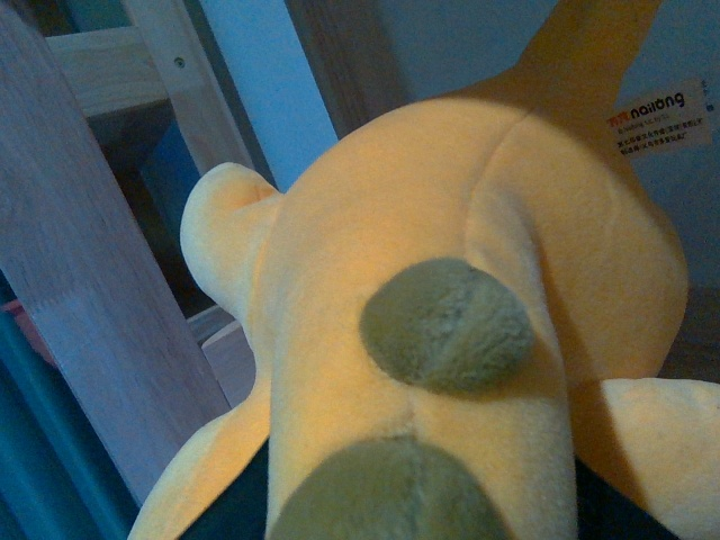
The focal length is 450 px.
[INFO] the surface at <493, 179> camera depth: 4 inches
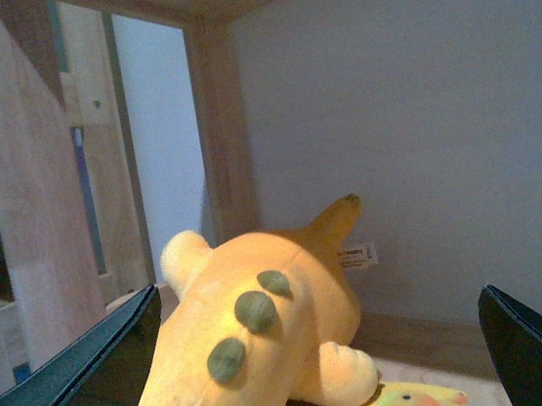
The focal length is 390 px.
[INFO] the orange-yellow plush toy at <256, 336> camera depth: 9 inches
